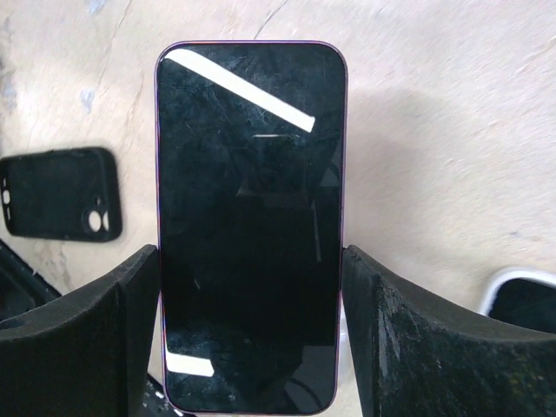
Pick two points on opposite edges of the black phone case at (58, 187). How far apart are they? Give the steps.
Physical size ≈ 7.6 cm
Edges: (55, 150), (64, 239)
Apparent size = sqrt((64 - 55)^2 + (239 - 150)^2) = 89 px
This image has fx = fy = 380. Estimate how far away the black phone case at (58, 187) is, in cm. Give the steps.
Depth = focal length * physical size / apparent size = 380 * 7.6 / 89 = 32.4 cm
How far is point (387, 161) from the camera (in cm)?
19.4
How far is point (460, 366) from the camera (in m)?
0.06
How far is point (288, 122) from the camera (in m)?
0.13
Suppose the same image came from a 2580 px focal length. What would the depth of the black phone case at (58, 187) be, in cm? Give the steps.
Depth = focal length * physical size / apparent size = 2580 * 7.6 / 89 = 220.3 cm
